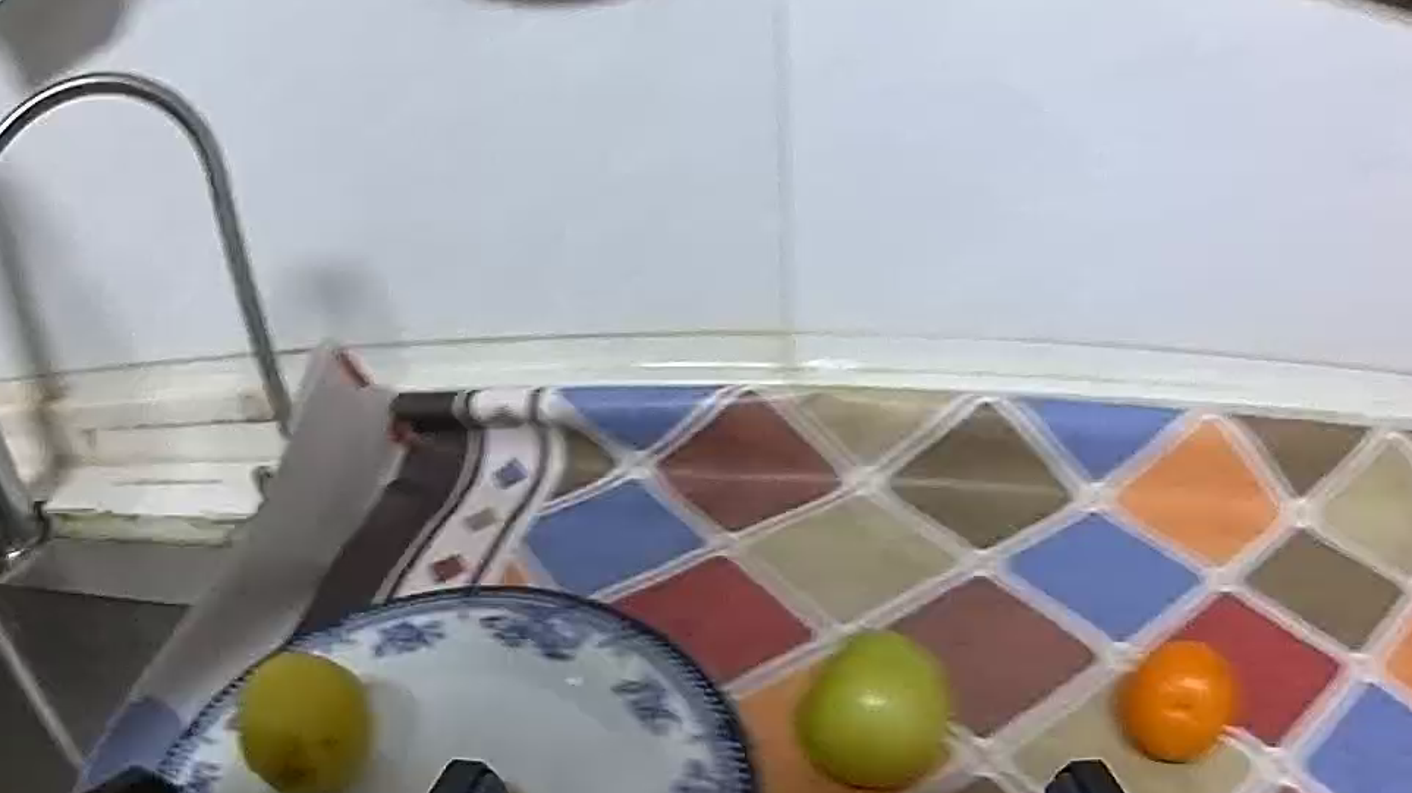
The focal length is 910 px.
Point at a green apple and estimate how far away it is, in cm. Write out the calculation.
Location: (874, 708)
Edge pixels: (873, 632), (873, 790)
Span in the image = 790 − 632 = 158 px
True span ≈ 4.9 cm
Distance = focal length × true span ÷ span in the image = 910 × 4.9 ÷ 158 = 28.2 cm
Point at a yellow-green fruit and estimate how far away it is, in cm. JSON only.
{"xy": [305, 727], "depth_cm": 25.5}
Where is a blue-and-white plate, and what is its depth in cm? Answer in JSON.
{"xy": [676, 735], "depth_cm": 29.1}
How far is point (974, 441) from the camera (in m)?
0.410
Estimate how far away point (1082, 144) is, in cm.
35.8
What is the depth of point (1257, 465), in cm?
39.5
